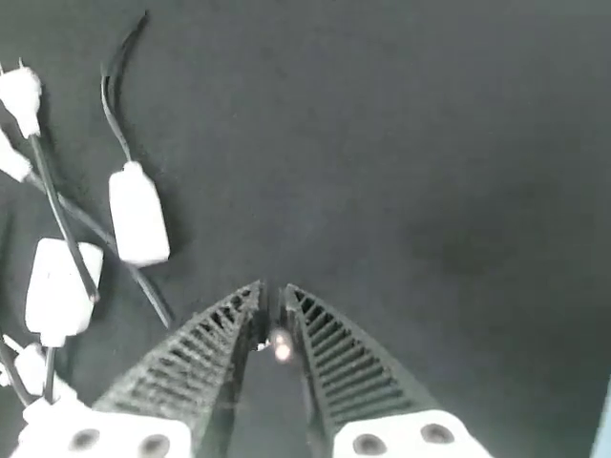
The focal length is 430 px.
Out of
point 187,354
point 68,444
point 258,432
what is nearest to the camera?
point 68,444

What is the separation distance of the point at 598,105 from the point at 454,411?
0.703ft

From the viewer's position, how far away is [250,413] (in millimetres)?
248

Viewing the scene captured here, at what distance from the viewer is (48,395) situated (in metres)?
0.24

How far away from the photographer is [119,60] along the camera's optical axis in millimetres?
279

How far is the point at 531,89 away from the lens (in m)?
0.28

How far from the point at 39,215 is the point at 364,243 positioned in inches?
7.73

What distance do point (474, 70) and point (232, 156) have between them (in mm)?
167

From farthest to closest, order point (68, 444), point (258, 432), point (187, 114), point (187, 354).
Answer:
1. point (187, 114)
2. point (258, 432)
3. point (187, 354)
4. point (68, 444)

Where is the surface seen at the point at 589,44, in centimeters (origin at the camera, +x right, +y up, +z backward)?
(19.3, 11.9, -28.8)

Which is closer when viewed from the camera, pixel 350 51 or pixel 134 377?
pixel 134 377

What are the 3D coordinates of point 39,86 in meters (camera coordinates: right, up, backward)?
(-0.164, 0.086, -0.274)

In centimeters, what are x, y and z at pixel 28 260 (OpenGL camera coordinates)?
(-16.1, -2.2, -25.8)

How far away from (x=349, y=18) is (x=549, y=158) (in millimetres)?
156

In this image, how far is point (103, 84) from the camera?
0.900 ft

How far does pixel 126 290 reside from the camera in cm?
25.6

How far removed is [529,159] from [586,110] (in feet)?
0.17

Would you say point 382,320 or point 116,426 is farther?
point 382,320

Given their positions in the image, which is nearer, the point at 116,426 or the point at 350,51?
the point at 116,426

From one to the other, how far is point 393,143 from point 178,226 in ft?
0.47

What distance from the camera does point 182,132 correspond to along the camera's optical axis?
0.893 ft

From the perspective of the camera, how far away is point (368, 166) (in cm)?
27.1

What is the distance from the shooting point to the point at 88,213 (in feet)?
0.86
